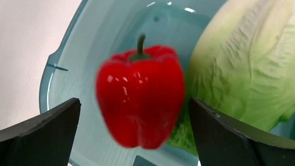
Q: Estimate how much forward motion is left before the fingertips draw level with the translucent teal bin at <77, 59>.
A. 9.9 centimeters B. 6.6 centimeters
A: B
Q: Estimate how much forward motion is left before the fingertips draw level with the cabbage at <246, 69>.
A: 1.7 centimeters
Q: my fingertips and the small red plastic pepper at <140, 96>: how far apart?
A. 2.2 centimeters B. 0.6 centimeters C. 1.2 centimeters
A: A
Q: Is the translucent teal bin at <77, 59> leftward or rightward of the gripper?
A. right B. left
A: B
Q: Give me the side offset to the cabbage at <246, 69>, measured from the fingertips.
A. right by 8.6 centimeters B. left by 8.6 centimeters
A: A
